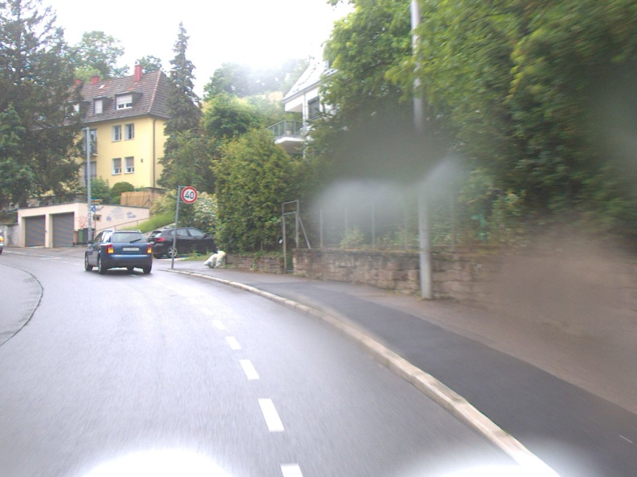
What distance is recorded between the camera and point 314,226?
25.1 meters

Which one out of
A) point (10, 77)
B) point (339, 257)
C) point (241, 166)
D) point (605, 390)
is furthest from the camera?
point (10, 77)

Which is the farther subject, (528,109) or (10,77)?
(10,77)

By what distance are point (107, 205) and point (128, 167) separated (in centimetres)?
1399

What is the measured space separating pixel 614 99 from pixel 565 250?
1.94 metres

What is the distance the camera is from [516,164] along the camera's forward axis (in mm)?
10239

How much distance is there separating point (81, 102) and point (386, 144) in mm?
44679

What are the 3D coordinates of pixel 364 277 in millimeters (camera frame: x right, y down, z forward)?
(1069, 860, 18034)

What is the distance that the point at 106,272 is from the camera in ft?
83.3

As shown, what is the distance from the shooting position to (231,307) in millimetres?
14840

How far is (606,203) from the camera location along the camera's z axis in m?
8.80

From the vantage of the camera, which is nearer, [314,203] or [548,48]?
[548,48]

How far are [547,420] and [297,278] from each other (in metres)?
15.5

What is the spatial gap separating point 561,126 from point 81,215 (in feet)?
156

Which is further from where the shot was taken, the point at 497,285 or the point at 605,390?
the point at 497,285

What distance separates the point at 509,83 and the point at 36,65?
61.1 meters

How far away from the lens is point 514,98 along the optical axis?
9.27 m

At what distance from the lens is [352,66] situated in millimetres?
22883

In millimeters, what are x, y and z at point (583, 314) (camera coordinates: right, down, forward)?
(3180, 871, 9367)

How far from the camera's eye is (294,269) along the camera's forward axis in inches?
957

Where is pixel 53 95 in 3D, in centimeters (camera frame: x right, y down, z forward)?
(-2274, -1169, 6630)

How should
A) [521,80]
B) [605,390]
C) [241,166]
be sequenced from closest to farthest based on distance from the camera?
[605,390] → [521,80] → [241,166]

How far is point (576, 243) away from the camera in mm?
9575
